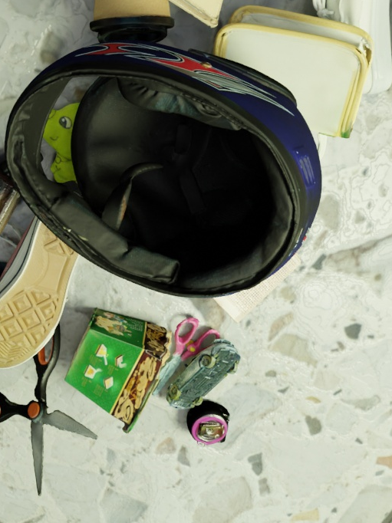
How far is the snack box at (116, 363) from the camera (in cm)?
89.8
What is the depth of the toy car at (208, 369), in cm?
94.3
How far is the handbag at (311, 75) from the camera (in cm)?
79.9
